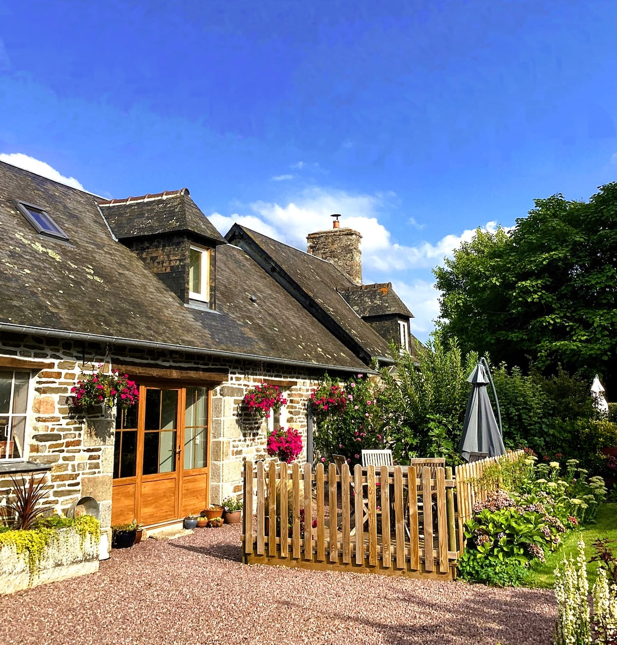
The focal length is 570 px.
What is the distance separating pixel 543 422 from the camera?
12328mm

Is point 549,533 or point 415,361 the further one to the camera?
point 415,361

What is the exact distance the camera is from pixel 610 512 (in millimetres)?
9062

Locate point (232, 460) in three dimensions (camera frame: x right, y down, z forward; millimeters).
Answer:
(-1337, 2408, 10023)

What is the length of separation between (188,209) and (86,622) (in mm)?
8157

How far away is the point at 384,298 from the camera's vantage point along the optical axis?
1875cm

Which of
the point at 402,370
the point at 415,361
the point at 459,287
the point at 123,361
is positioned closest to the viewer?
the point at 123,361

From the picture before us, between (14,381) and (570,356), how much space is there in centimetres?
1586

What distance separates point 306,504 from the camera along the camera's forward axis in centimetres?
646

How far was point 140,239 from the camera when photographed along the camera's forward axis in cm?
1128

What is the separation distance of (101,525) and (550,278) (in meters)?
16.5

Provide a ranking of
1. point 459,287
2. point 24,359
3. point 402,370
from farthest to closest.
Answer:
point 459,287 → point 402,370 → point 24,359

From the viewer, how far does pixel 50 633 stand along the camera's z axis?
4.68 metres

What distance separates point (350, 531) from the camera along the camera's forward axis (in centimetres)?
693

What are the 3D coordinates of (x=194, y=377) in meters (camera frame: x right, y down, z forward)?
(-1.83, 0.88, 9.20)

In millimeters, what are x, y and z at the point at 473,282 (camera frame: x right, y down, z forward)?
(6584, -1613, 22875)

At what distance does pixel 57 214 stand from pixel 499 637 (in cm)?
971

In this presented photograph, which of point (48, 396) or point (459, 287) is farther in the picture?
point (459, 287)

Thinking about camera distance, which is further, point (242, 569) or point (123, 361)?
point (123, 361)

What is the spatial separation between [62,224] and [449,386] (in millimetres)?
7871

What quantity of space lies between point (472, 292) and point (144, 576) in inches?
757

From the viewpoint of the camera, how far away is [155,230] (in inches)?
435

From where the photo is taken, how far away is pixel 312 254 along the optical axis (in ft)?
75.7
